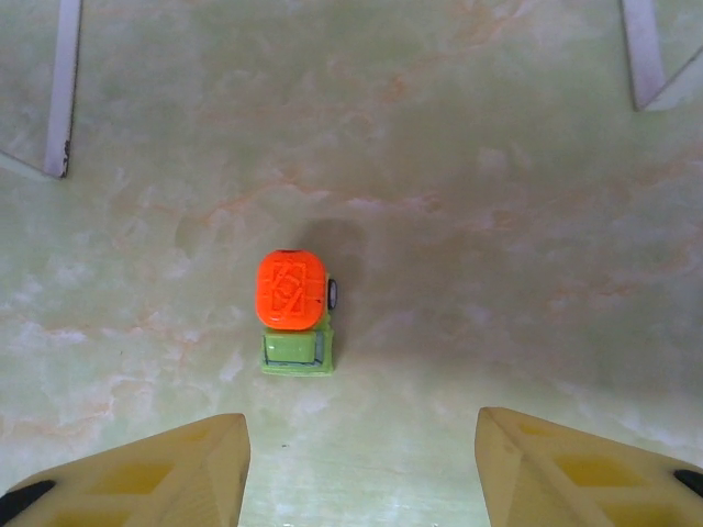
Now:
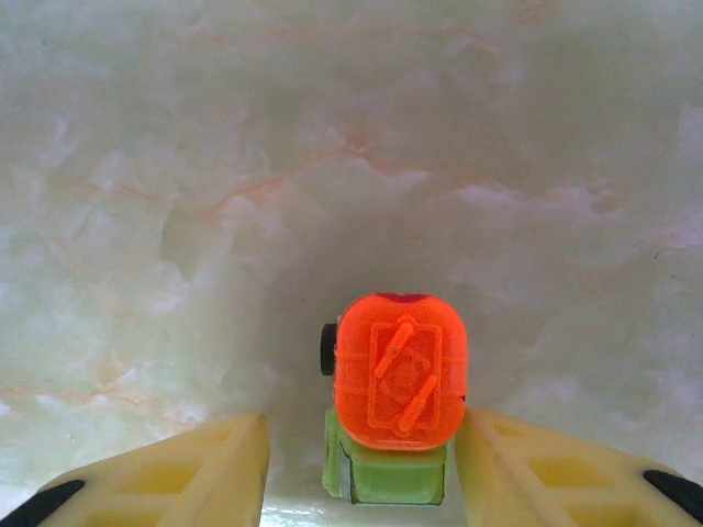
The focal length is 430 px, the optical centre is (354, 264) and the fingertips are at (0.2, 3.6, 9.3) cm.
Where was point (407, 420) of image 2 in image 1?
[287, 310]
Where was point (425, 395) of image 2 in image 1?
[296, 297]
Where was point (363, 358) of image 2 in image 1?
[267, 280]
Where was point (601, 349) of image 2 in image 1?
[429, 292]
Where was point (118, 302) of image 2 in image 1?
[149, 272]
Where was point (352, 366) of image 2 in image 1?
[262, 284]
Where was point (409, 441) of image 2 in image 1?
[288, 321]
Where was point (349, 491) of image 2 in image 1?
[264, 354]
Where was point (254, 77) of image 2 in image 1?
[231, 139]
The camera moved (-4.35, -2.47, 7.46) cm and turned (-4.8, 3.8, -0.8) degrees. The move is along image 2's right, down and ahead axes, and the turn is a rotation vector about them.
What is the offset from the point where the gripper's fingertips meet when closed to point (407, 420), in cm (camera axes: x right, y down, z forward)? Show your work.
Same point in image 1: (287, 310)
Lens distortion: small
With the camera's turn undone = (287, 310) rotated by (4.8, -3.8, 0.8) degrees = (257, 273)
Parallax in x = 257 - 407 = -150 px
Pixels from centre = 257 - 354 = -97 px
Depth = (focal length × move right - pixels from centre × move ahead) / parallax = (430 × (-4.35) - (-97) × 7.46) / (-150) = (-1870.5 - (-723.62)) / (-150) = -1146.88 / (-150) = 7.6 cm
Right of the camera = (x - centre x) × depth / focal length = (407 - 354) × 7.6 / 430 = 0.9 cm
Down from the camera = (y - centre y) × depth / focal length = (420 - 264) × 7.6 / 430 = 2.8 cm
From the fingertips = (right, down, depth) - fingertips = (0.9, 2.8, 7.6) - (0.2, 3.6, 9.3) = (0.7, -0.8, -1.7) cm
Between the fingers? maybe
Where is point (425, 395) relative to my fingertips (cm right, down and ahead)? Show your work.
Same point in image 1: (296, 297)
Lens distortion: small
With the camera's turn undone = (296, 297) rotated by (4.8, -3.8, 0.8) degrees = (267, 260)
Parallax in x = 267 - 425 = -158 px
Pixels from centre = 267 - 354 = -87 px
Depth = (focal length × move right - pixels from centre × move ahead) / parallax = (430 × (-4.35) - (-87) × 7.46) / (-158) = (-1870.5 - (-649.02)) / (-158) = -1221.48 / (-158) = 7.7 cm
Right of the camera = (x - centre x) × depth / focal length = (425 - 354) × 7.7 / 430 = 1.3 cm
Down from the camera = (y - centre y) × depth / focal length = (395 - 264) × 7.7 / 430 = 2.3 cm
From the fingertips = (right, down, depth) - fingertips = (1.3, 2.3, 7.7) - (0.2, 3.6, 9.3) = (1.1, -1.3, -1.6) cm
Between the fingers? maybe
